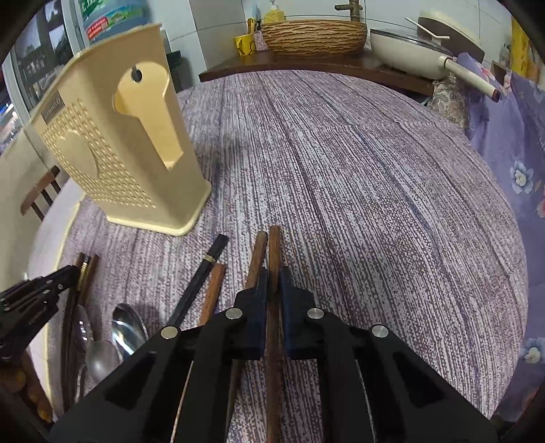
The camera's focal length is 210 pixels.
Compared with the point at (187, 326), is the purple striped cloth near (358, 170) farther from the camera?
yes

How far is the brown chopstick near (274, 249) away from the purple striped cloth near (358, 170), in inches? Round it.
~4 inches

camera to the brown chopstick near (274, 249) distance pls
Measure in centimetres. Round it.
~14 centimetres

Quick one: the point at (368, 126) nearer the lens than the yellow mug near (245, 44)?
yes

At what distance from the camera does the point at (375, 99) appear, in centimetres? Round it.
~29 centimetres

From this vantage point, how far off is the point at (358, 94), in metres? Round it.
~0.30 metres

